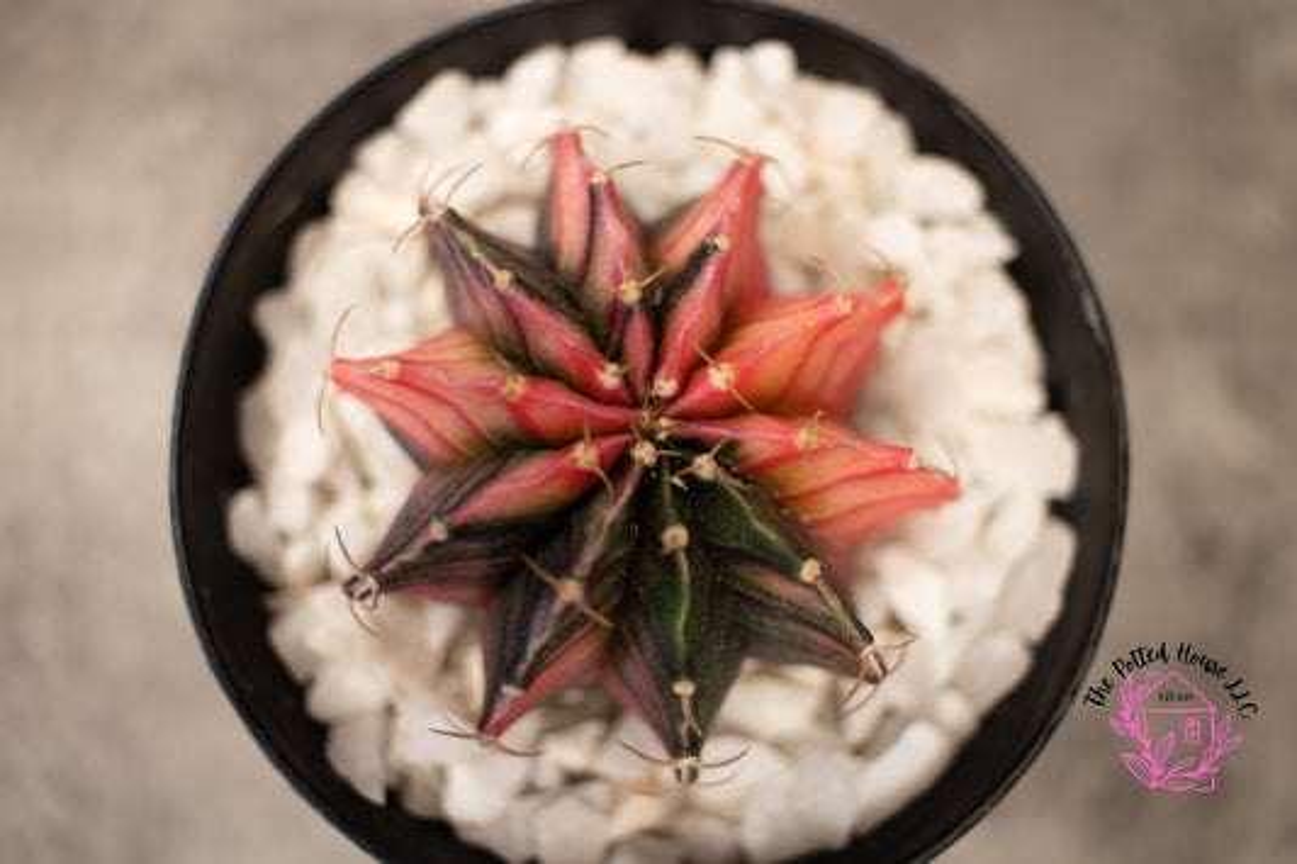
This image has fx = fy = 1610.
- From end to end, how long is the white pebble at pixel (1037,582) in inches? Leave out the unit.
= 0.4
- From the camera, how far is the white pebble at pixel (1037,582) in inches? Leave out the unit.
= 5.3
